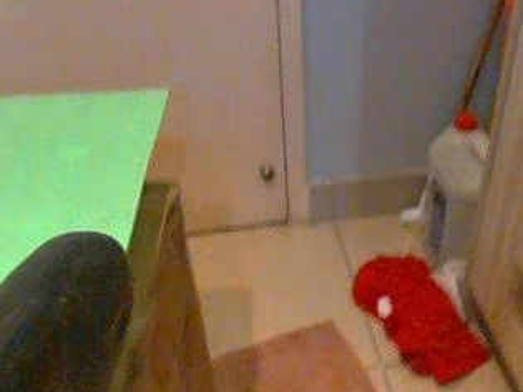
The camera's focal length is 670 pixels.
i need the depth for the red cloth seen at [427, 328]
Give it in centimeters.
100.2 cm.

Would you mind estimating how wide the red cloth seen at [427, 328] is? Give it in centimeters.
11.0 cm.

